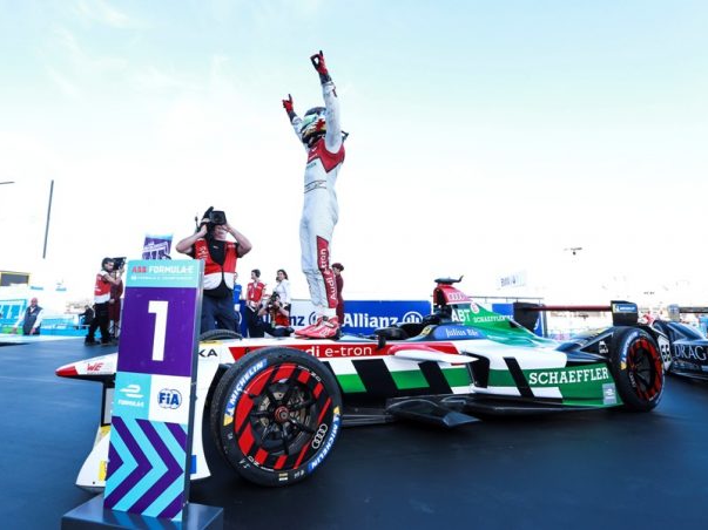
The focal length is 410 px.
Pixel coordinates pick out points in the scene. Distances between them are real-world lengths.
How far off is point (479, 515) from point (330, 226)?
1830mm

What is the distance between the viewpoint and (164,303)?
129 centimetres

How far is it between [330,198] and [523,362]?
173 cm

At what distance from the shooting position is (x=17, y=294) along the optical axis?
12772 mm

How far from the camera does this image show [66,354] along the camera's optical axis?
20.7 ft

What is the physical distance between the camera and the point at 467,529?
1409mm

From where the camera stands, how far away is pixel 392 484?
179cm

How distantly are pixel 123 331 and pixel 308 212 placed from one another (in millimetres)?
1656

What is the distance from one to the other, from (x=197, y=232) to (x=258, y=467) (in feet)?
6.88

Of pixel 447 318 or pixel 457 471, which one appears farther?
pixel 447 318

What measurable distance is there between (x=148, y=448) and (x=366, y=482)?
0.96m

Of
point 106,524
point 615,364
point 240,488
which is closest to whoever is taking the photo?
point 106,524

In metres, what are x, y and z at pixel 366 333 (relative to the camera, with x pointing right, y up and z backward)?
(0.26, -1.36, -8.20)

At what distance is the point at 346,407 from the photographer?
2590 millimetres

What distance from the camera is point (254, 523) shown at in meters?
1.42

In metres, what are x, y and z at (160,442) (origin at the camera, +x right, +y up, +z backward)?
(-0.58, -0.54, -1.25)

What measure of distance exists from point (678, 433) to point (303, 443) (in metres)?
2.45

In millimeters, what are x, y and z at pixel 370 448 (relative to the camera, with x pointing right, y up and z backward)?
(90, -1009, -2277)

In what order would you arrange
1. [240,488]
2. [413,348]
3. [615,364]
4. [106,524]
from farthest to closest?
[615,364], [413,348], [240,488], [106,524]

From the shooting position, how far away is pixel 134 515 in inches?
48.4

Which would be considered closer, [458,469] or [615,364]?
[458,469]

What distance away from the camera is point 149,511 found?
122 cm
